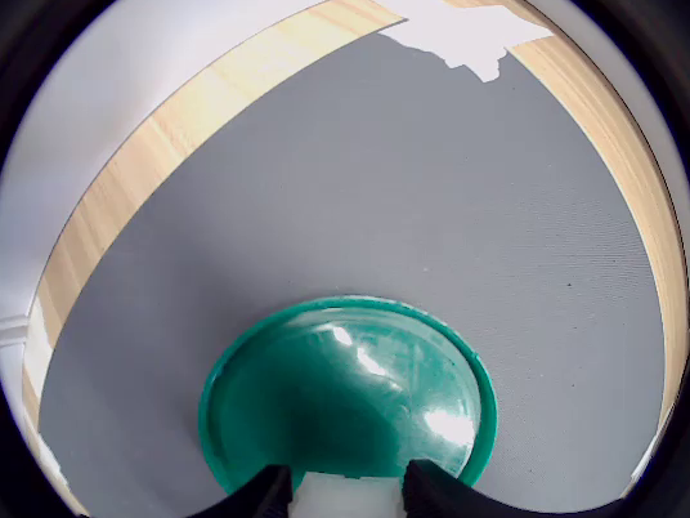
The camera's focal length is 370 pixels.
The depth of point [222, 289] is 98 mm.
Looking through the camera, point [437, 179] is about 103 mm away.
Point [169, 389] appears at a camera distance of 94 mm.
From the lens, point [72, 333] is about 94 mm away.
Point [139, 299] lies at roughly 97 mm from the camera.
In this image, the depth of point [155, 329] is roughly 96 mm.
